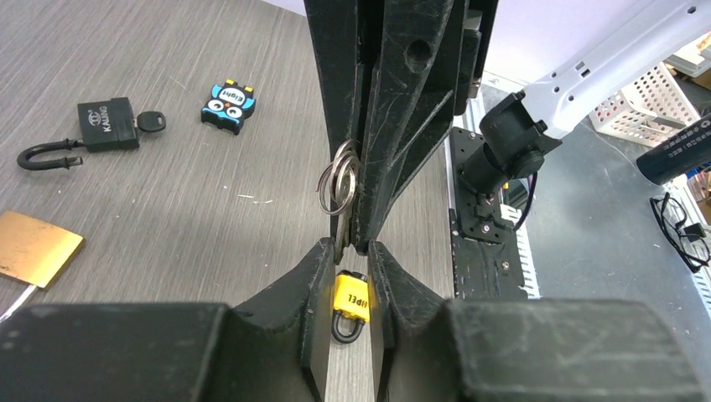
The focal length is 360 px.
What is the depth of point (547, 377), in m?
0.030
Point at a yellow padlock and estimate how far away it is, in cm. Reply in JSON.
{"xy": [351, 307], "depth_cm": 36.4}
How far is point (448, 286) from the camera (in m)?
0.445
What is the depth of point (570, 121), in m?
0.395
